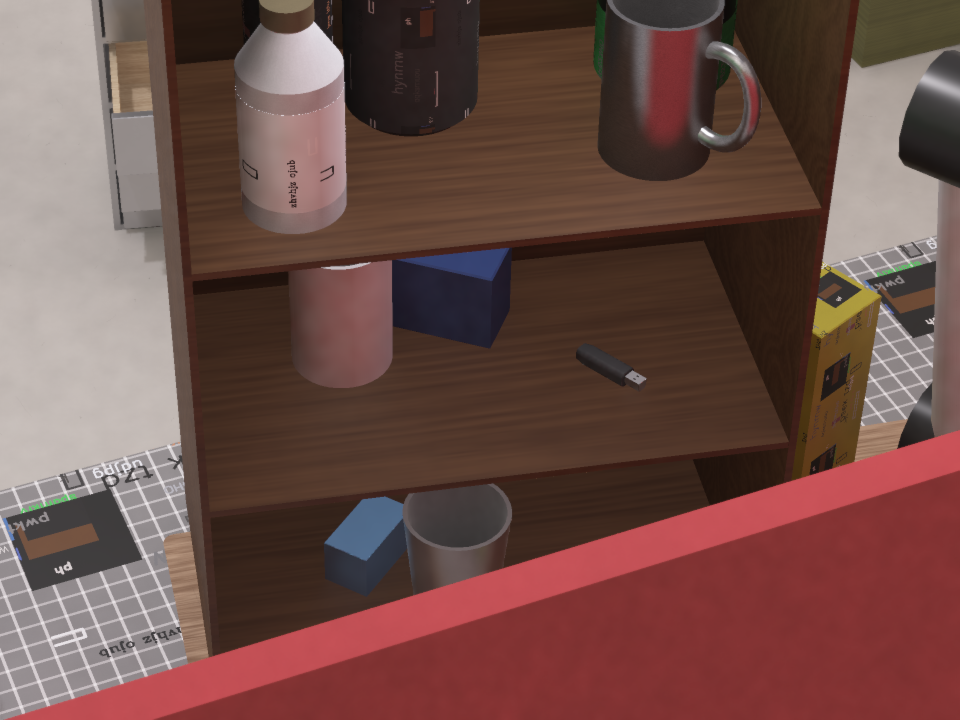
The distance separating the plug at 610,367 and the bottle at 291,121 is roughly 33 cm.
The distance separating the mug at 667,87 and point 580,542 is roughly 45 cm.
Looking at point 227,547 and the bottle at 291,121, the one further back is point 227,547.
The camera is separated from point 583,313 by 164 cm.
